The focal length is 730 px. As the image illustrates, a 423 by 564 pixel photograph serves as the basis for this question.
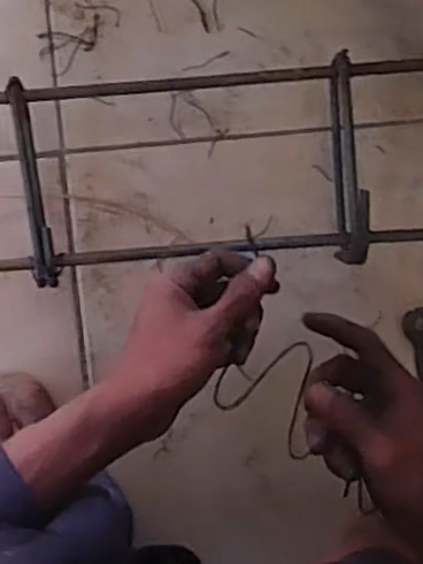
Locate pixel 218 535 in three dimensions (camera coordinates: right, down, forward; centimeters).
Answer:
(0.6, 20.1, 58.8)

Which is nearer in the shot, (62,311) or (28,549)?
(28,549)

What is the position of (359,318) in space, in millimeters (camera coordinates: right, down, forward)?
(118, 29, 584)

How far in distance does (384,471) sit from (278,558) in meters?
0.204

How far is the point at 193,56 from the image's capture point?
0.563 meters

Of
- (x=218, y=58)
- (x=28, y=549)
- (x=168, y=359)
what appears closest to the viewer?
(x=28, y=549)

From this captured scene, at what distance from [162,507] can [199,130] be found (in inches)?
11.78

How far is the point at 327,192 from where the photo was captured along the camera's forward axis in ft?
1.858

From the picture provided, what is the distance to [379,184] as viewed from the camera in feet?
1.903

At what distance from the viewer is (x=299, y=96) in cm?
56.8

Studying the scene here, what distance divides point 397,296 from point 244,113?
0.619ft

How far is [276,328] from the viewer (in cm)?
58.3

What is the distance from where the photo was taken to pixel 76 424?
397 millimetres

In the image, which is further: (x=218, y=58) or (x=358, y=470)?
(x=218, y=58)

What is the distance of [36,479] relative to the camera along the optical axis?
15.39 inches

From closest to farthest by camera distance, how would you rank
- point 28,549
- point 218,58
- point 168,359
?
point 28,549 < point 168,359 < point 218,58

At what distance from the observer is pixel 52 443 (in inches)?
15.52

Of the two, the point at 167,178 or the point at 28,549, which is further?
the point at 167,178

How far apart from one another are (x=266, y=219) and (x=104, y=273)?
133 mm

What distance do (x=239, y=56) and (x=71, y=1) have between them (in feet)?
0.442

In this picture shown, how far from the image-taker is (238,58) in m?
0.563

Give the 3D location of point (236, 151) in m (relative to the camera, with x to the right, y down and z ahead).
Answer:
(0.019, -0.102, 0.572)

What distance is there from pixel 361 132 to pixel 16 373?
1.077 ft
